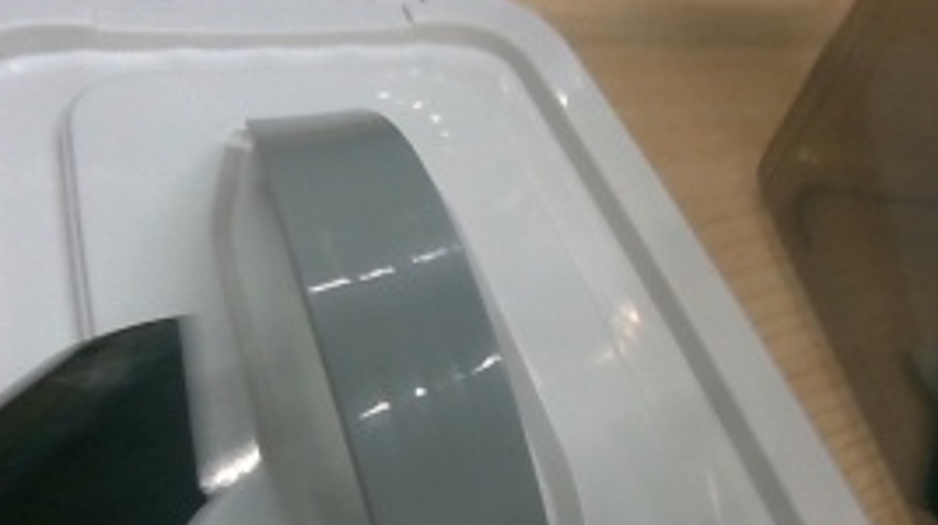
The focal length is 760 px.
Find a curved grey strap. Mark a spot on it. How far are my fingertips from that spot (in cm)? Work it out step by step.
Where the fingertips would meet: pixel (555, 376), depth ≈ 11.4 cm
Curved grey strap: pixel (400, 316), depth ≈ 11.3 cm
Forward = object depth - fingertip depth = 11.3 - 11.4 = -0.1 cm
Right of the fingertips ≈ -2.3 cm
Down from the fingertips ≈ -0.9 cm
Total distance = sqrt(forward^2 + right^2 + down^2) = sqrt((-0.1)^2 + (-2.3)^2 + (-0.9)^2) = 2.5 cm
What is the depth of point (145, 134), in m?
0.175
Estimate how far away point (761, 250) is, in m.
0.212
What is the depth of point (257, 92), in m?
0.193
